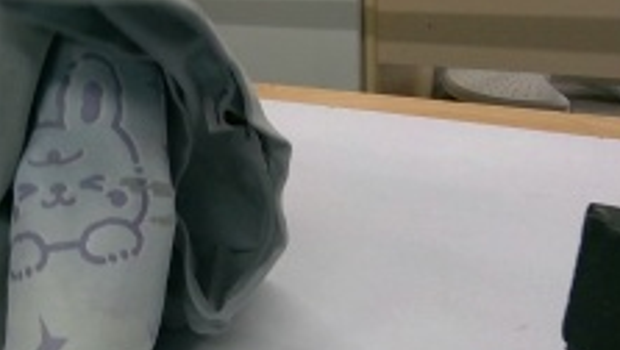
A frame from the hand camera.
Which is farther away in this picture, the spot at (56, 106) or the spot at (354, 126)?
the spot at (354, 126)
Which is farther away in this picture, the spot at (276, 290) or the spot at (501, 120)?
the spot at (501, 120)
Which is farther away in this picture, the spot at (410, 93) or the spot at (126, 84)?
the spot at (410, 93)
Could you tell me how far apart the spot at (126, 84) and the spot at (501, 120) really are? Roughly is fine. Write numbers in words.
three hundred seventy millimetres
